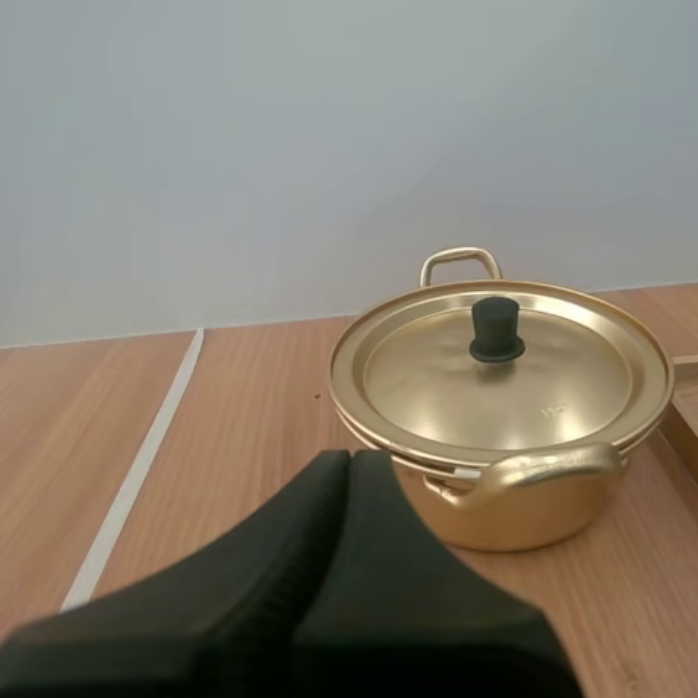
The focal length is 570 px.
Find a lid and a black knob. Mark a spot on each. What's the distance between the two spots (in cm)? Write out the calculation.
Lid: at (473, 373), depth ≈ 27.2 cm
Black knob: at (495, 344), depth ≈ 27.9 cm
Difference in the image plane ≈ 1.8 cm
Depth difference = 27.9 − 27.2 = 0.7 cm
Total distance = √(difference in the image plane² + depth difference²) = √(1.8² + 0.7²) = 1.9 cm
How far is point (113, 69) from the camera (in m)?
0.383
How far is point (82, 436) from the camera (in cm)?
36.9
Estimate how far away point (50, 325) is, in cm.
47.8
